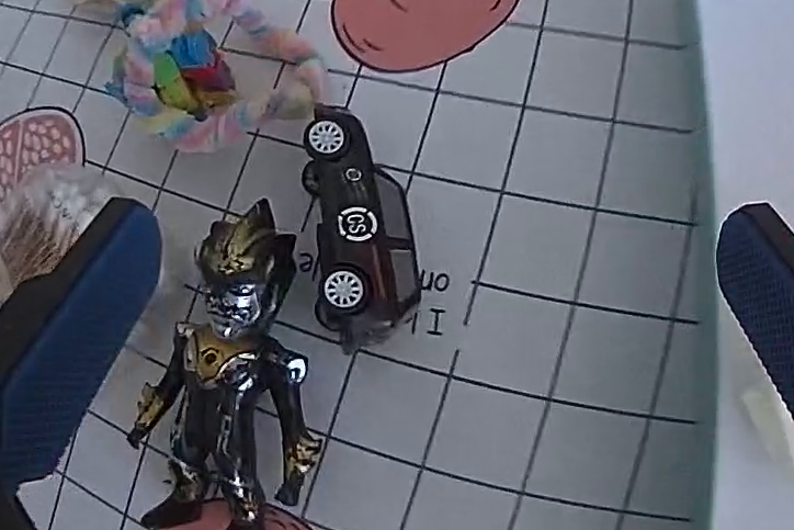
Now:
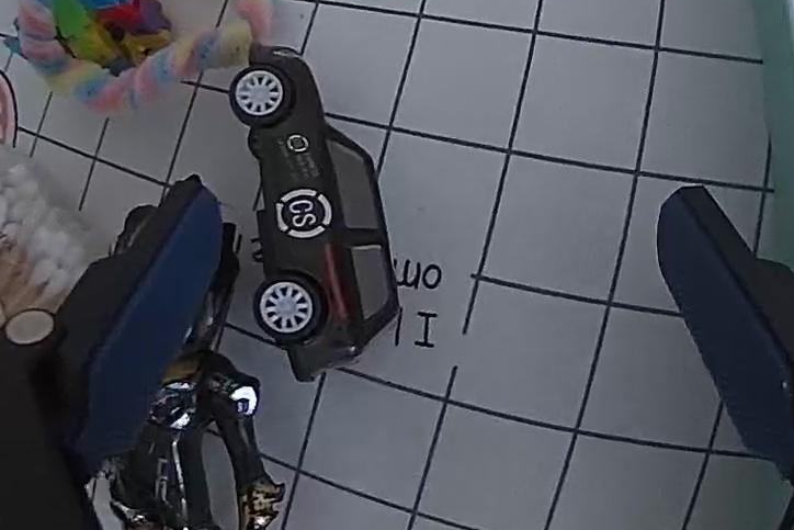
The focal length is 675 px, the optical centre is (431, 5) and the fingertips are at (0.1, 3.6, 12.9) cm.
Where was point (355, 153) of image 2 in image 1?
[393, 184]
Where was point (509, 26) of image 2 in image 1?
[504, 101]
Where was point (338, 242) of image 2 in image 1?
[382, 246]
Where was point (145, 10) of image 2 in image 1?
[220, 71]
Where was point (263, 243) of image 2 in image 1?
[321, 247]
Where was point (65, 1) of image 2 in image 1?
[165, 59]
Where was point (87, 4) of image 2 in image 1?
[180, 63]
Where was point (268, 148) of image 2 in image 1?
[330, 177]
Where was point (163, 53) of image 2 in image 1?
[241, 105]
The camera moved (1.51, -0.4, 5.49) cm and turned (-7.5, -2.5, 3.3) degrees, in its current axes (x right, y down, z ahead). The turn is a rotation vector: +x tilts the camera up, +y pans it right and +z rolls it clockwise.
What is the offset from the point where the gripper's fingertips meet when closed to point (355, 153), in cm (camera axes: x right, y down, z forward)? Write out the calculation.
Same point in image 1: (393, 184)
Lens distortion: small
Corrected for the turn = (393, 184) rotated by (7.5, 2.5, -3.3) degrees = (431, 93)
Shift in x = 431 - 355 = 76 px
Pixels from centre = 431 - 431 = 0 px
Depth = (focal length * move right - pixels from centre * move ahead) / shift = (675 * 1.51 - 0 * 5.49) / 76 = (1019.25 - 0) / 76 = 1019.25 / 76 = 13.4 cm
Right of the camera = (x - centre x) * depth / focal length = (355 - 431) * 13.4 / 675 = -1.5 cm
Down from the camera = (y - centre y) * depth / focal length = (153 - 5) * 13.4 / 675 = 2.9 cm
From the fingertips = (right, down, depth) - fingertips = (-1.5, 2.9, 13.4) - (0.1, 3.6, 12.9) = (-1.6, -0.7, 0.5) cm
Would the fingertips close on that exact spot? maybe
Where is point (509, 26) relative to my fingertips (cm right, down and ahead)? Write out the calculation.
Same point in image 1: (504, 101)
Lens distortion: small
Corrected for the turn = (504, 101) rotated by (7.5, 2.5, -3.3) degrees = (536, 7)
Shift in x = 536 - 509 = 27 px
Pixels from centre = 536 - 431 = 105 px
Depth = (focal length * move right - pixels from centre * move ahead) / shift = (675 * 1.51 - 105 * 5.49) / 27 = (1019.25 - 576.45) / 27 = 442.8 / 27 = 16.4 cm
Right of the camera = (x - centre x) * depth / focal length = (509 - 431) * 16.4 / 675 = 1.9 cm
Down from the camera = (y - centre y) * depth / focal length = (26 - 5) * 16.4 / 675 = 0.5 cm
From the fingertips = (right, down, depth) - fingertips = (1.9, 0.5, 16.4) - (0.1, 3.6, 12.9) = (1.8, -3.1, 3.5) cm
Would the fingertips close on that exact spot? no
